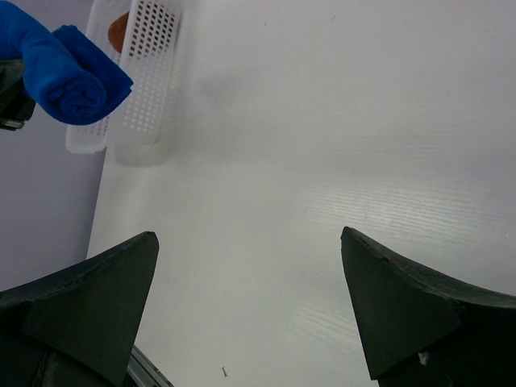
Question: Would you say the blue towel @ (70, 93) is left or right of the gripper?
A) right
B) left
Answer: B) left

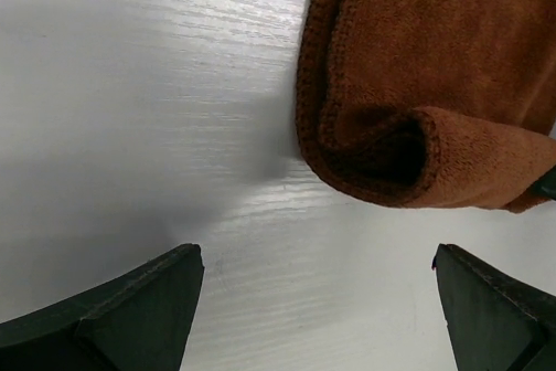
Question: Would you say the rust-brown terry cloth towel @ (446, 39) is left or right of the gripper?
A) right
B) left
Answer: A) right

